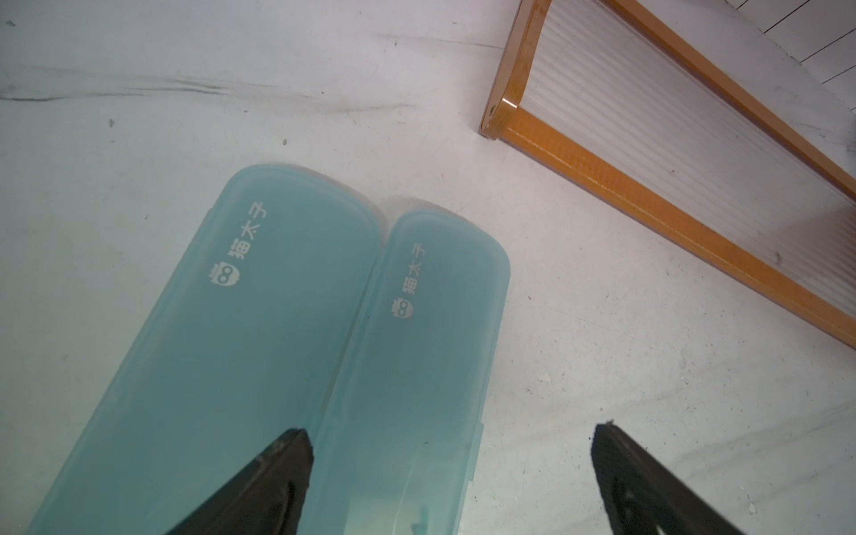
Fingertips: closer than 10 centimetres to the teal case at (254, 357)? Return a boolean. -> True
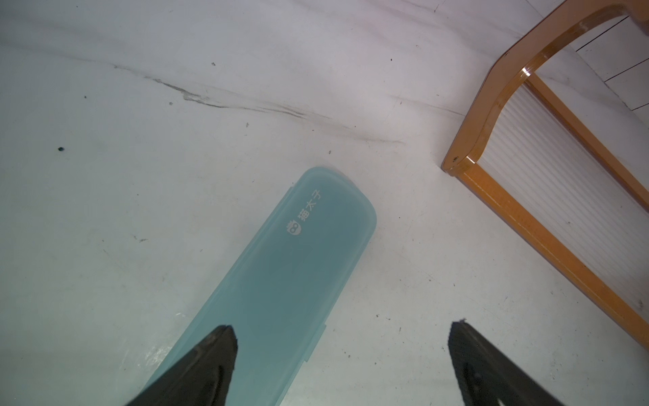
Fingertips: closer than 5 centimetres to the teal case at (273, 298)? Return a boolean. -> False
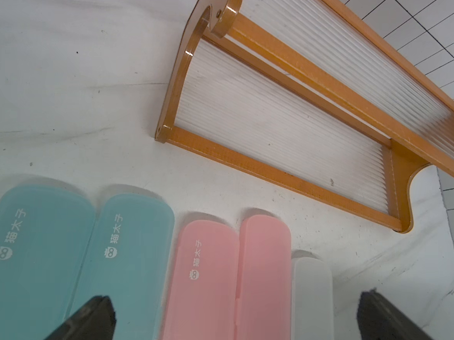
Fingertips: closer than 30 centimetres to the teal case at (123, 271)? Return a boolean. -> True
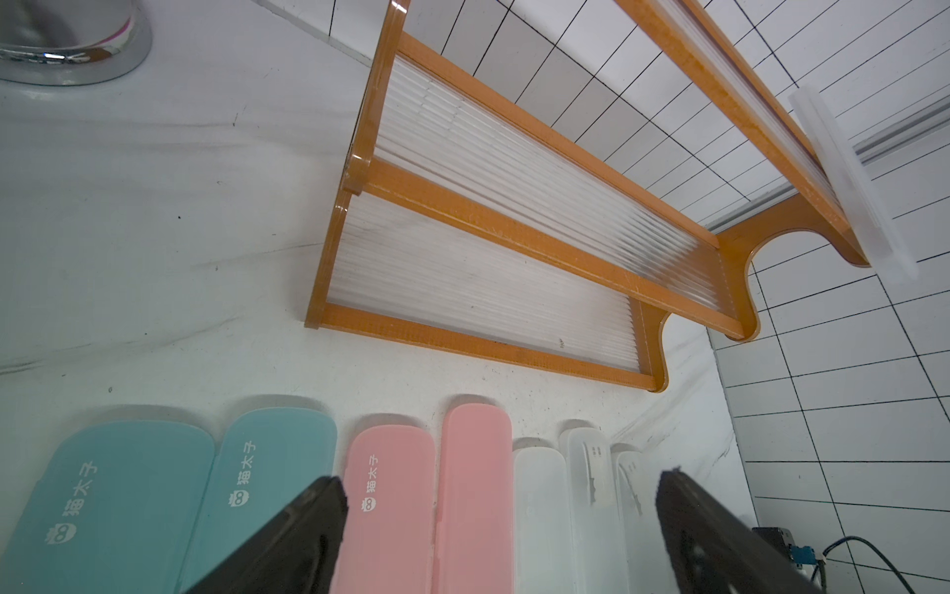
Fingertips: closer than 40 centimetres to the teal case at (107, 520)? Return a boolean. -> True
